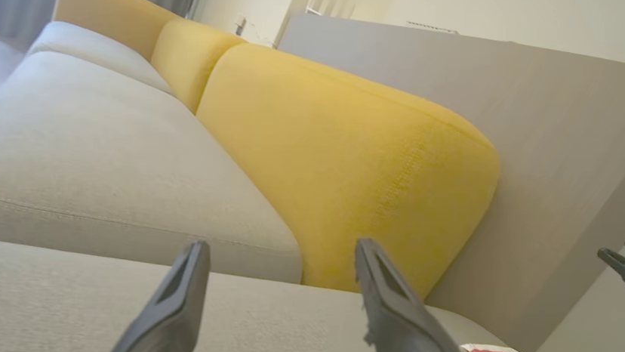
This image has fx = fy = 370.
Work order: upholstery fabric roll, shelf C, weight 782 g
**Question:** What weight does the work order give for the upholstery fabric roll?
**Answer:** 782 g

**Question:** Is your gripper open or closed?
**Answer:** My gripper is open, with its two fingers apart.

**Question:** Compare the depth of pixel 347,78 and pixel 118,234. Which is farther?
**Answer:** Pixel 347,78 is the farther one.

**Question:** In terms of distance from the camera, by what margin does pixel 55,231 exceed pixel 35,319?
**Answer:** About 0.200 m.

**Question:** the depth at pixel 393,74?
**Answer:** Roughly 1.193 m from the viewpoint.

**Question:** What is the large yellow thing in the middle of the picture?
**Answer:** A sofa back cushion

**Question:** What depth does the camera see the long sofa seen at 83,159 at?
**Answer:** About 0.529 m.

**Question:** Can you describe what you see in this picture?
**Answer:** I see a sofa with light grey seat cushions and a yellow backrest next to a grey panel, with my two gripper fingers at the bottom of the view.

